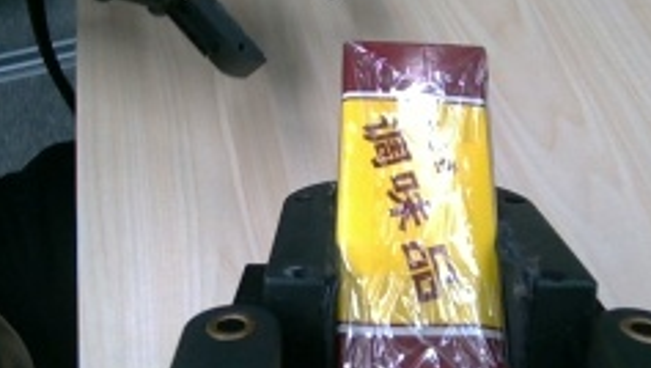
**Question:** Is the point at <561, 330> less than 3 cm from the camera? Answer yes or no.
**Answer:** no

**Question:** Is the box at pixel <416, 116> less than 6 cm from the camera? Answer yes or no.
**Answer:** no

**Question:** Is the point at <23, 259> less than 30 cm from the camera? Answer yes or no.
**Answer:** no

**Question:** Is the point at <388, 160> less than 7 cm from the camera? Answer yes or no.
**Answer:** no

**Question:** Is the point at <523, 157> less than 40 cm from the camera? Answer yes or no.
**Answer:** yes

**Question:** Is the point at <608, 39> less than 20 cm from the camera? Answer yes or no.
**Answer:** no

